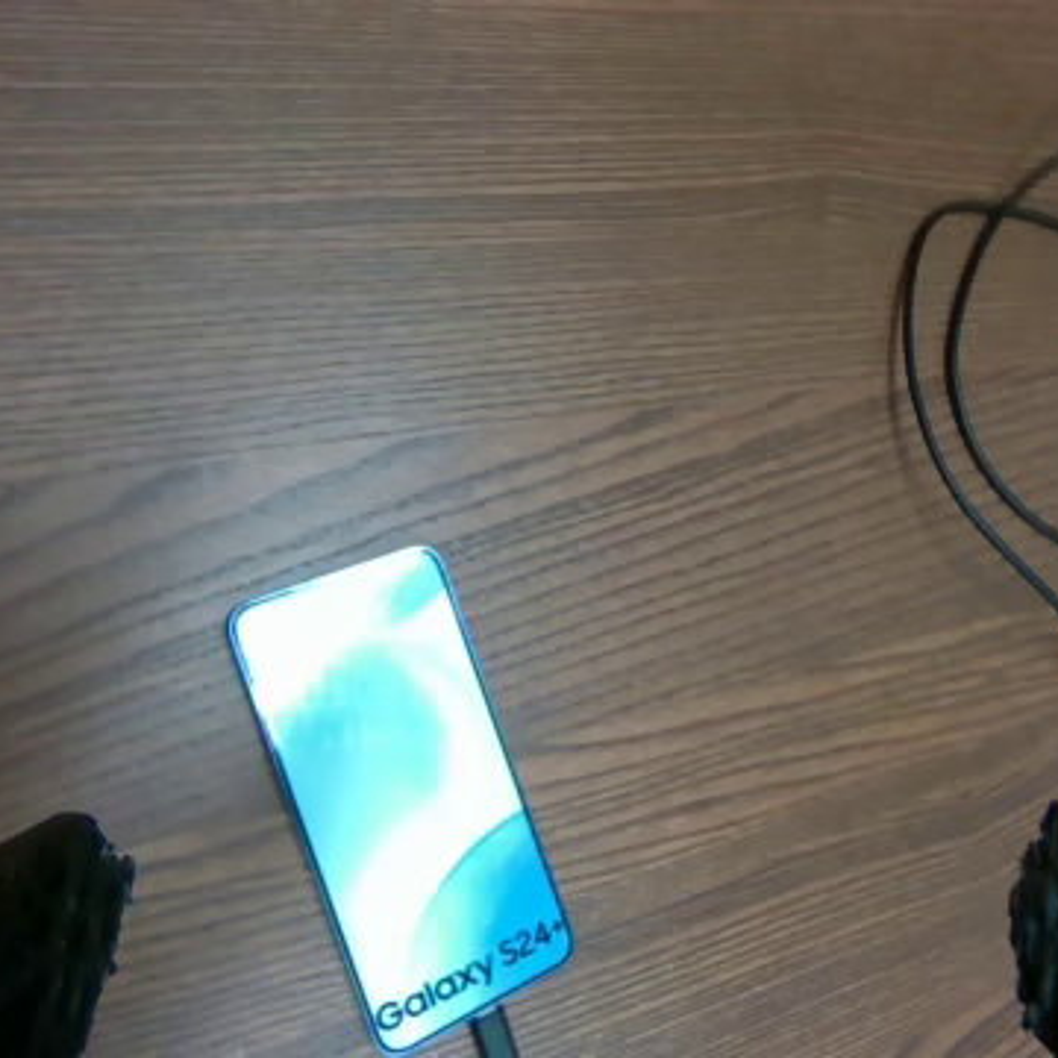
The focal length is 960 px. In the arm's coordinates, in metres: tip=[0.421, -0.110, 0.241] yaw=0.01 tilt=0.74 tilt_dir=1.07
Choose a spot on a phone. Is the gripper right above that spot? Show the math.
Phone: at (360, 671)
Going straight down, the gripper lands at: (278, 752)
Gap right in the picture ≈ 0.025 m
Gap up in the picture ≈ 0.027 m
Picture right, in the arm's axes = (cos(yaw), sin(yaw)) = (cos(0.01), sin(0.01)) = (1.000, 0.010)
Picture up, in the arm's axes = (-sin(yaw), cos(yaw)) = (-0.010, 1.000)
Move = gap right × picture right + gap up × picture up = 0.025 × (1.000, 0.010) + 0.027 × (-0.010, 1.000) = (0.025, 0.027) m
Goal = tip + move = (0.421, -0.110) + (0.025, 0.027) = (0.446, -0.083) m
Distance to move = √(0.025² + 0.027²) = 0.037 m
Lined up (within 0.02 m)? 0.037 ≥ 0.02, so no
